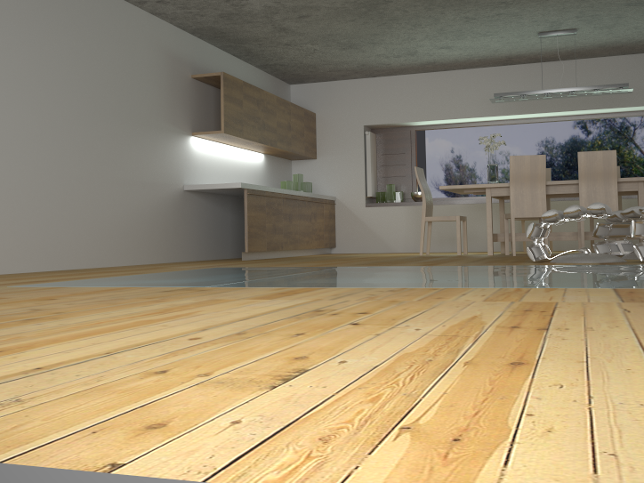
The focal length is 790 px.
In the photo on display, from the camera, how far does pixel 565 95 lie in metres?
8.66

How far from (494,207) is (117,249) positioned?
17.6ft

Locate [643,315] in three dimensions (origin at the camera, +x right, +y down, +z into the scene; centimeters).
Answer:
(81, 19, 203)

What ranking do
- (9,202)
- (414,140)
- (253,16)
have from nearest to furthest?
(9,202), (253,16), (414,140)

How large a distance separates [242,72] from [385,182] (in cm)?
277

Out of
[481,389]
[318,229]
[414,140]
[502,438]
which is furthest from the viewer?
[414,140]

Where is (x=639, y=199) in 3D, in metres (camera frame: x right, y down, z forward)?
(3.16, -0.42, 7.91)

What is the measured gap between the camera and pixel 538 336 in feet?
5.40

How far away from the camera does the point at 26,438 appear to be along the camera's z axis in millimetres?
854

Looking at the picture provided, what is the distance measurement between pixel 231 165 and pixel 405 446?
28.5 feet

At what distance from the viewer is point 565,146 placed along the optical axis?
10.6 metres

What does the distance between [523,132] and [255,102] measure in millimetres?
3869

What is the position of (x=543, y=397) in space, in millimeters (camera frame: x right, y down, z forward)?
(285, 200, 1036)

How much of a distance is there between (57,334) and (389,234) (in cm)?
918

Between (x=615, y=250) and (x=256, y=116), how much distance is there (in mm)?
4316

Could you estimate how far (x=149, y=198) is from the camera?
754 centimetres

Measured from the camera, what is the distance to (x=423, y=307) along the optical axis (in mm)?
2371

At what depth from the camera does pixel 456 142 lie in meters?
11.0

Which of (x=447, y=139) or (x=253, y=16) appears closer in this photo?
(x=253, y=16)

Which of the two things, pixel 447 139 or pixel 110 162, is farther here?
pixel 447 139

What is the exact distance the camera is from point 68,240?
6324 mm

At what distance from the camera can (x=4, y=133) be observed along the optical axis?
5610 mm

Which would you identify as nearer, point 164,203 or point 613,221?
point 613,221
